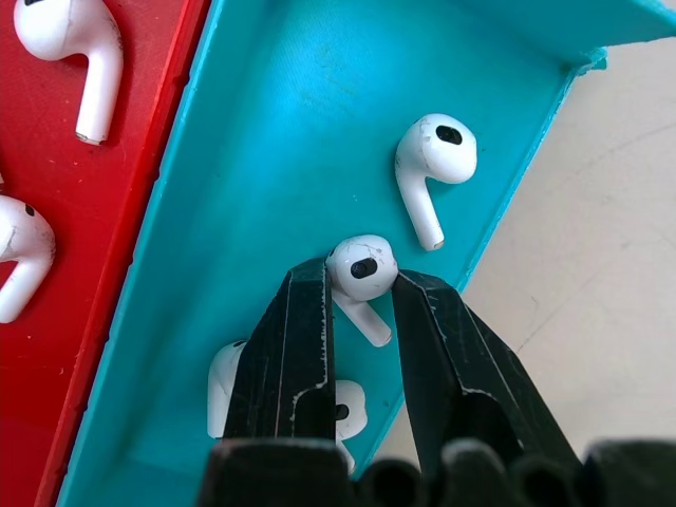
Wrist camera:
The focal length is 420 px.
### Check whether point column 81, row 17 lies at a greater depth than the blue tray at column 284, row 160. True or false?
False

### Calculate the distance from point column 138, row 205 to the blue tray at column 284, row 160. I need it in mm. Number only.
39

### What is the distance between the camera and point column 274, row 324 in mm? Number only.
72

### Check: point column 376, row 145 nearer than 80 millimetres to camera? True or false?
False

